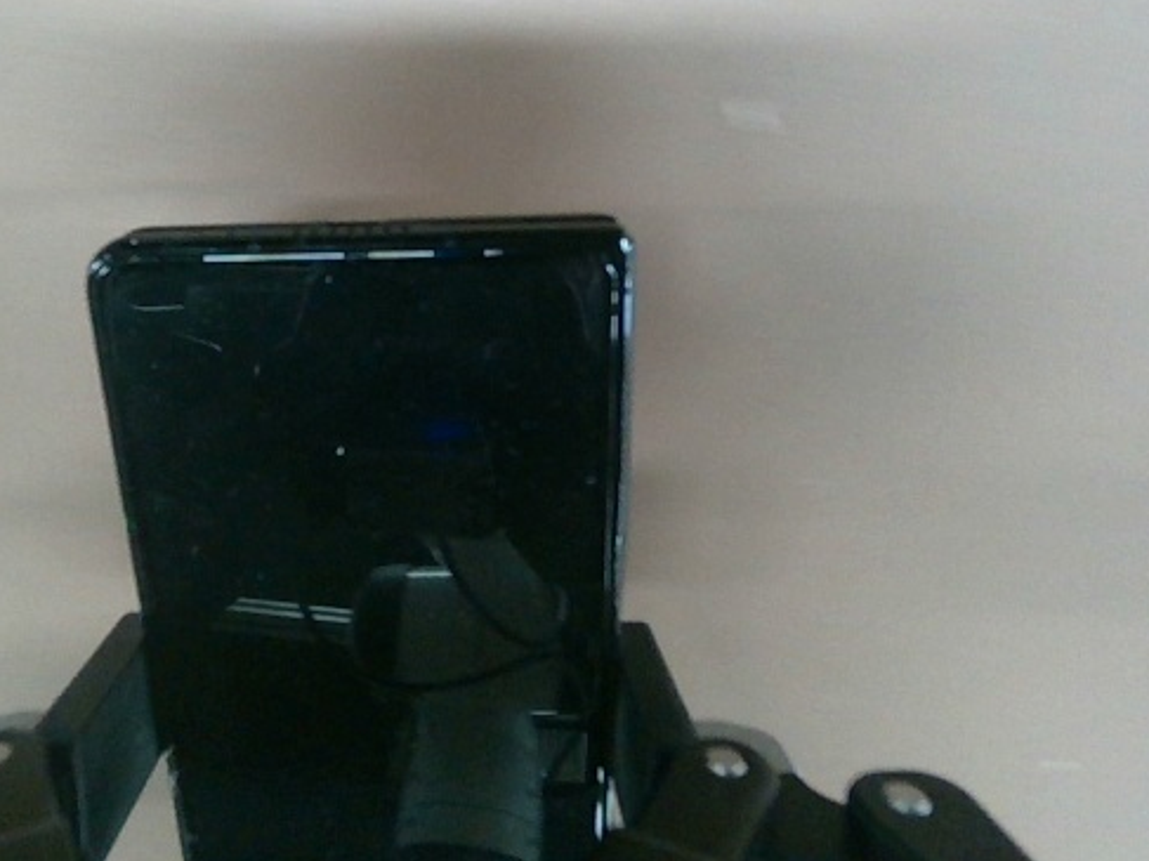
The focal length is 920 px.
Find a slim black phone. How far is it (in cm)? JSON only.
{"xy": [366, 418], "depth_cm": 12.2}
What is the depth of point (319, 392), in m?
0.121
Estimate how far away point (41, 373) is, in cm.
19.3
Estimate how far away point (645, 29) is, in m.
0.167
